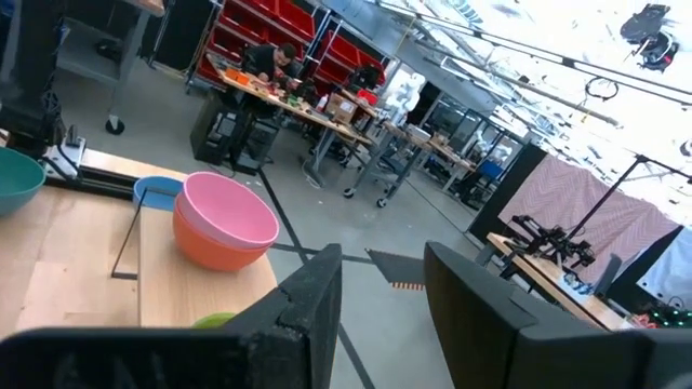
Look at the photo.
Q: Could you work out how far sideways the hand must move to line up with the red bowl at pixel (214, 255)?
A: left 0.186m
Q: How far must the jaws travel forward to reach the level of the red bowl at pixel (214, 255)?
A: 0.307m
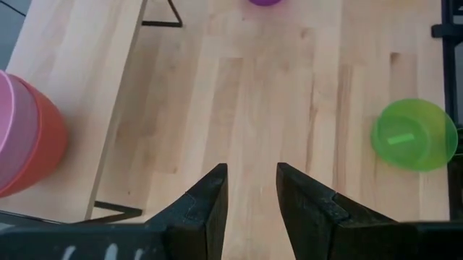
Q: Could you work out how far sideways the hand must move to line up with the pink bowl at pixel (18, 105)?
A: left 0.227m
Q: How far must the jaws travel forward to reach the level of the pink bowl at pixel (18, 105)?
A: 0.131m
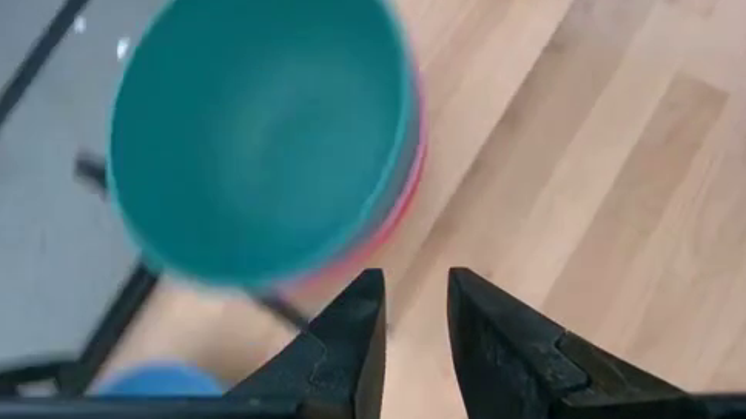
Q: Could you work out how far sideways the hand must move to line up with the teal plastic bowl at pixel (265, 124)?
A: left 0.069m
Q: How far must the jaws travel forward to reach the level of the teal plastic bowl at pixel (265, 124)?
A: 0.172m
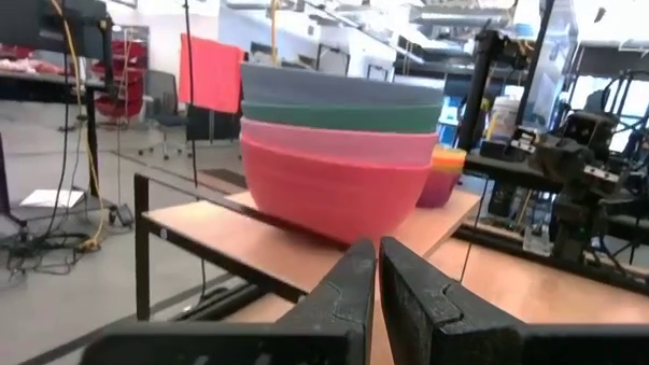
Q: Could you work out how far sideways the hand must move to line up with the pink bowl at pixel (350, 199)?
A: left 0.009m
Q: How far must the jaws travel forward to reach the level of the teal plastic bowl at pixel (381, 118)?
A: 0.106m
